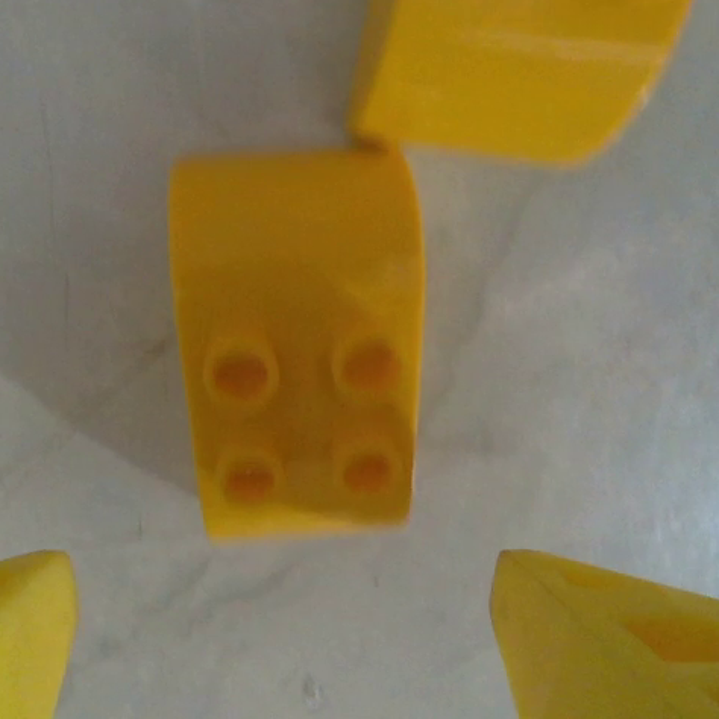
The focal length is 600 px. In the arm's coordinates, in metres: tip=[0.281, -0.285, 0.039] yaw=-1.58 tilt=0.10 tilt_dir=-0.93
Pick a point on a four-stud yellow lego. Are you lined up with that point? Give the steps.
Four-stud yellow lego: at (296, 363)
Where the gripper would land: (274, 504)
Error right in the picture ≈ 0.001 m
Error up in the picture ≈ 0.037 m
Picture right, in the arm's axes = (cos(yaw), sin(yaw)) = (cos(-1.58), sin(-1.58)) = (-0.009, -1.000)
Picture up, in the arm's axes = (-sin(yaw), cos(yaw)) = (1.000, -0.009)
Move = error right × picture right + error up × picture up = 0.001 × (-0.009, -1.000) + 0.037 × (1.000, -0.009) = (0.037, -0.001) m
Goal = tip + move = (0.281, -0.285) + (0.037, -0.001) = (0.318, -0.286) m
Length of the move = √(0.037² + (-0.001)²) = 0.037 m
Lined up (within 0.02 m)? 0.037 ≥ 0.02, so no
